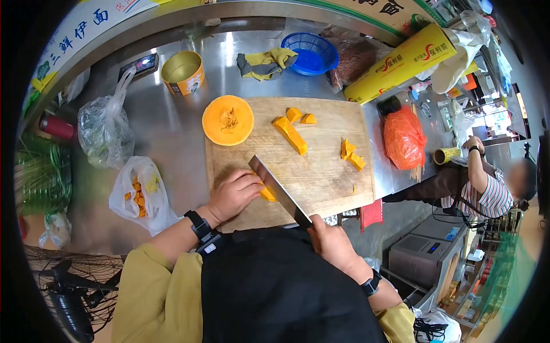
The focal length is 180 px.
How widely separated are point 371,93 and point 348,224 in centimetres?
128.7

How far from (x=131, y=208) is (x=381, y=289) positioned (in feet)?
1.992

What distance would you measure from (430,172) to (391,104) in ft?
1.573

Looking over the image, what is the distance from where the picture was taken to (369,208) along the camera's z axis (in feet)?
3.794

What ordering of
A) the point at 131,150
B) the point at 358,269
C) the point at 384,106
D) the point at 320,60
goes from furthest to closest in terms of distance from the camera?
the point at 384,106
the point at 320,60
the point at 131,150
the point at 358,269

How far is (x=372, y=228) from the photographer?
1.568 metres

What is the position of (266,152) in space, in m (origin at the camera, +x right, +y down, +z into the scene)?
(-0.038, -0.057, 0.429)

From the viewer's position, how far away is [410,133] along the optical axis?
19.79 inches

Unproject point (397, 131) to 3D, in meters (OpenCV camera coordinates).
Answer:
(0.413, -0.157, 0.518)

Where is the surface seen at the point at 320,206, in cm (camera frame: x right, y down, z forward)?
(10.2, 8.3, 46.1)

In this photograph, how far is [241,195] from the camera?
336 millimetres

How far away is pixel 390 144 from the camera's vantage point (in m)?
0.555

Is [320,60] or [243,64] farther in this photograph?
[320,60]

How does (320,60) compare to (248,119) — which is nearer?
(248,119)

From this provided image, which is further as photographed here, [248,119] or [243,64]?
[243,64]

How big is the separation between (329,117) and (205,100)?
368mm

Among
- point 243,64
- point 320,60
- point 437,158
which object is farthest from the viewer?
point 437,158

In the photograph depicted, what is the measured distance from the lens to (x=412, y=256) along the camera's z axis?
3.891ft

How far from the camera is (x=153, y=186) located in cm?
31.3

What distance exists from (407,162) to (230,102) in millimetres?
619

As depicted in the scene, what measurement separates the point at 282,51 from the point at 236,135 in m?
0.275

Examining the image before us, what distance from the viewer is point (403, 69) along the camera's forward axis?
12.03 inches

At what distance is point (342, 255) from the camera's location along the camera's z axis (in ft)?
0.927
